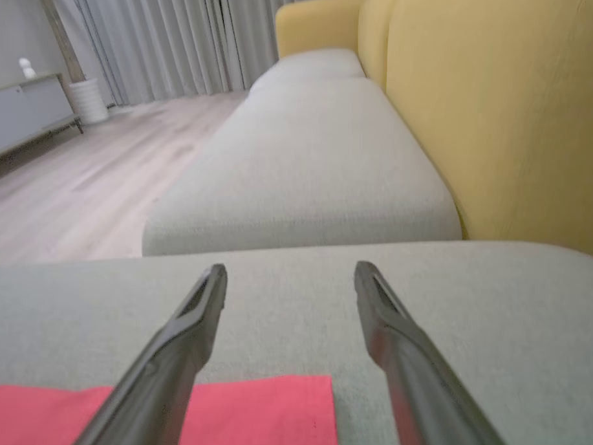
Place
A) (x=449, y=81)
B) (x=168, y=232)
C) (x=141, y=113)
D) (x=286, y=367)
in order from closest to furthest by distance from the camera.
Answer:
1. (x=286, y=367)
2. (x=168, y=232)
3. (x=449, y=81)
4. (x=141, y=113)

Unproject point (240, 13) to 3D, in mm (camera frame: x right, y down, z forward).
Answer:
(-526, -1967, 3104)

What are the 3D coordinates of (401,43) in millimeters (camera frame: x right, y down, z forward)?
(329, -561, 1043)

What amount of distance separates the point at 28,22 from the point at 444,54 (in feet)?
11.28

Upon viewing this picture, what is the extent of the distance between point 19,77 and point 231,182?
3009 mm

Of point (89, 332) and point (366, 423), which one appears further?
point (89, 332)

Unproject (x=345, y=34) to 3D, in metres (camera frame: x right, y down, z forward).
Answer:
(0.338, -1.317, 2.336)

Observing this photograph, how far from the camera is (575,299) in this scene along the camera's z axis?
28.4cm

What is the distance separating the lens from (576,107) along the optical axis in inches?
14.15

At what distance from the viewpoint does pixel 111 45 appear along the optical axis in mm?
3287

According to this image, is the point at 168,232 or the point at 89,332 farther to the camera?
the point at 168,232

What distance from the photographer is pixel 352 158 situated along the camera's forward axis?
0.62 metres

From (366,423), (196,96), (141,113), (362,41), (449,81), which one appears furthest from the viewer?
(196,96)

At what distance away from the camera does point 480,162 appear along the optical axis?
0.49 meters

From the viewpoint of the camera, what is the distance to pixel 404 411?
0.07m

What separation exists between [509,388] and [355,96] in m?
0.97

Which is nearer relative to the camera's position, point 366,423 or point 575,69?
point 366,423

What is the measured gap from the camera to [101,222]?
1300 mm

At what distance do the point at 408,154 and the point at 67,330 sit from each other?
1.993ft

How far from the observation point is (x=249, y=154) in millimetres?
682

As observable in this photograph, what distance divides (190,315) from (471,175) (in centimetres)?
53.4

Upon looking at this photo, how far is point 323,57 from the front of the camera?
1.95 m

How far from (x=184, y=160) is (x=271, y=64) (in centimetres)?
199.4
